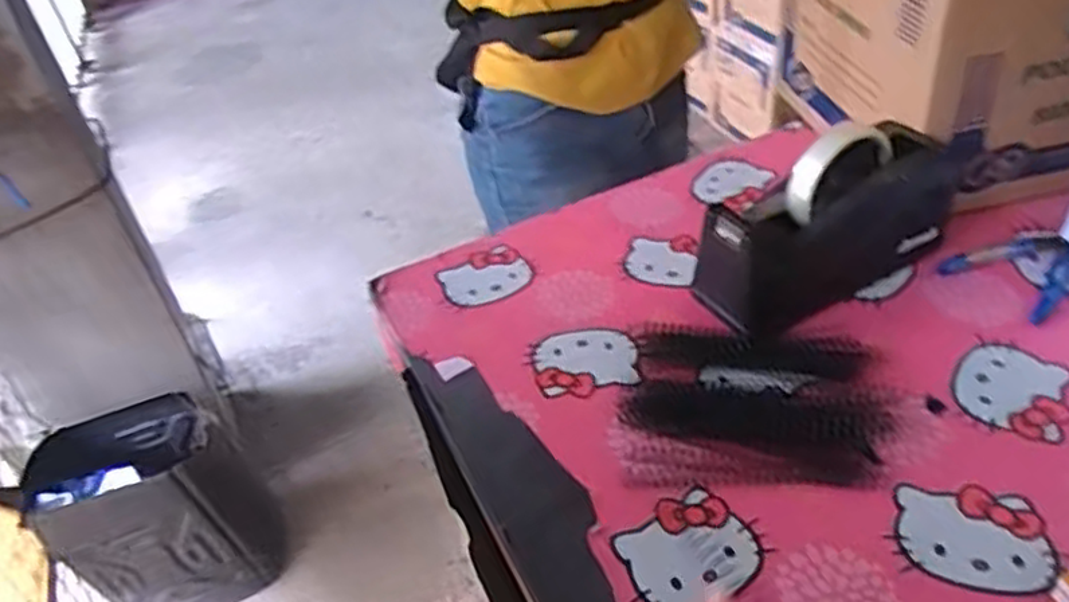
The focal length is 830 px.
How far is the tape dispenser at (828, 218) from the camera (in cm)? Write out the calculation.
Endpoints: (705, 306), (963, 143)
Real size ≈ 23.2 cm
Size in pixels = sqrt((963 - 705)^2 + (306 - 143)^2) = 305 px
Distance = focal length * real size / size in pixels = 830 * 23.2 / 305 = 63.1 cm
